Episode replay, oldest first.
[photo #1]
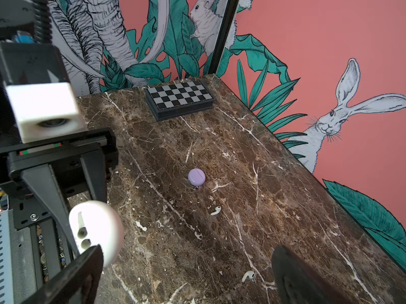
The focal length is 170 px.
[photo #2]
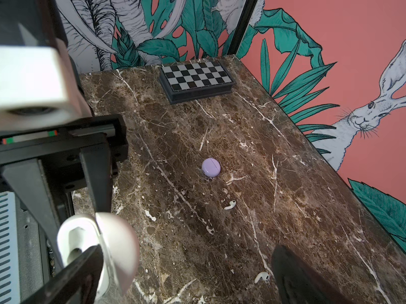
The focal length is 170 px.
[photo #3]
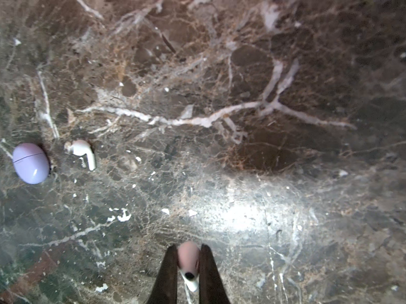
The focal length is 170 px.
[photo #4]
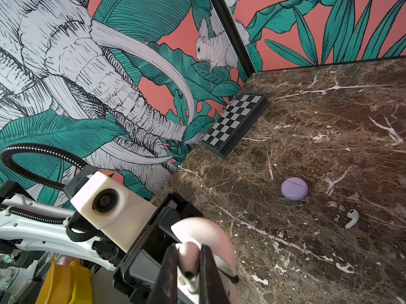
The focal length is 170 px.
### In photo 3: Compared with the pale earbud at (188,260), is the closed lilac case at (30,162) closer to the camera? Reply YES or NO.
NO

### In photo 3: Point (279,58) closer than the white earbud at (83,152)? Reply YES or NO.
YES

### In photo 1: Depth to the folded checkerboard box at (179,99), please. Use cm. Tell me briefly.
62.3cm, roughly.

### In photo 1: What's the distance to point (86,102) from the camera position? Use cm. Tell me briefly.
Roughly 54.4cm.

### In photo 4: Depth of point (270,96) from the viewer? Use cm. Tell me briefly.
Depth: 64.1cm.

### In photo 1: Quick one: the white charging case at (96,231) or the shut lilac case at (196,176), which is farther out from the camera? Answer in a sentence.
The farther one is the shut lilac case.

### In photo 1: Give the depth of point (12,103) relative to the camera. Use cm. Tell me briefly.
Around 8.2cm.

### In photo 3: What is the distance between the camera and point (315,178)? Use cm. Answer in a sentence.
The camera is 12.1cm from point (315,178).

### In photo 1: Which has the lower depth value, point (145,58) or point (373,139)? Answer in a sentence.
Point (373,139) sits closer.

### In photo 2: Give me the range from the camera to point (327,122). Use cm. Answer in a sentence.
That's 60.2cm.

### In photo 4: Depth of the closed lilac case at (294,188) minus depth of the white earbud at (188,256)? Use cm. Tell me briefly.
Around 30.5cm deeper.

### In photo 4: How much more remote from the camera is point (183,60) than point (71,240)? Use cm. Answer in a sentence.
That's about 40.3cm.

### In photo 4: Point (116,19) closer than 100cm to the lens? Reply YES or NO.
YES

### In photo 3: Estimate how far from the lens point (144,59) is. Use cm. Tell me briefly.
Depth: 13.7cm.

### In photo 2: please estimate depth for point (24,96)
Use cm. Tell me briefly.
Roughly 5.5cm.

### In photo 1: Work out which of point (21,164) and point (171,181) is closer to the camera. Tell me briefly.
Point (21,164), by the look of it.

